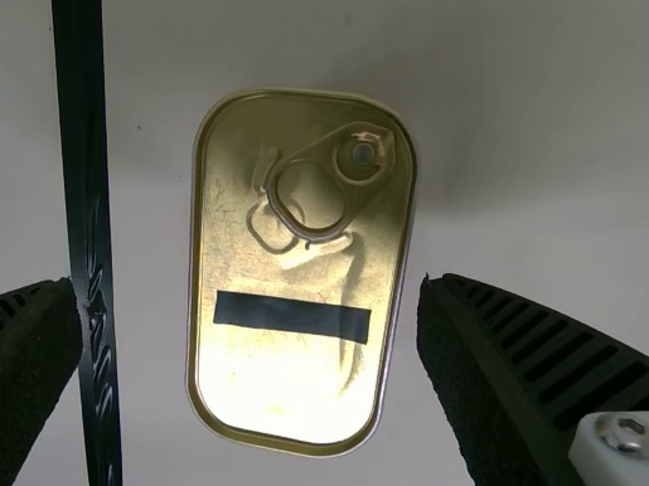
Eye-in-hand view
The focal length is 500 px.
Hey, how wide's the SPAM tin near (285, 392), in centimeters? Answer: Looks like 5.7 cm.
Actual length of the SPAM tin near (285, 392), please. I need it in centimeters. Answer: I'd say 10.0 cm.
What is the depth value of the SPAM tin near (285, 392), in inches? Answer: Somewhere near 5.6 in.
